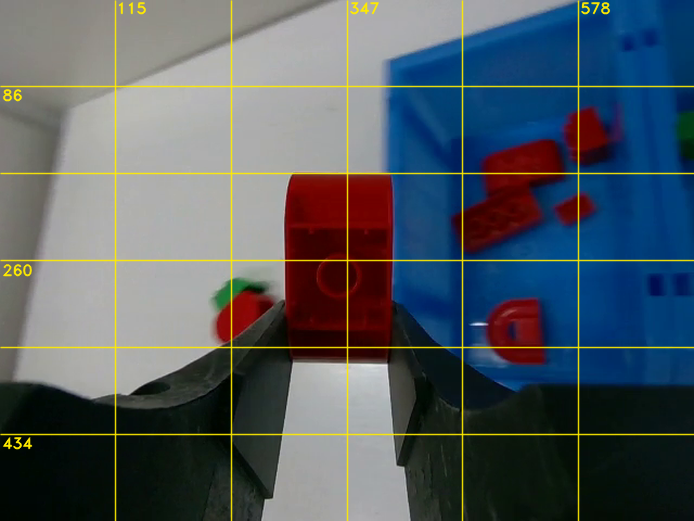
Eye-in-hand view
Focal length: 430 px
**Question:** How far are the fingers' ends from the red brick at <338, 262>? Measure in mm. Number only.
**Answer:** 28

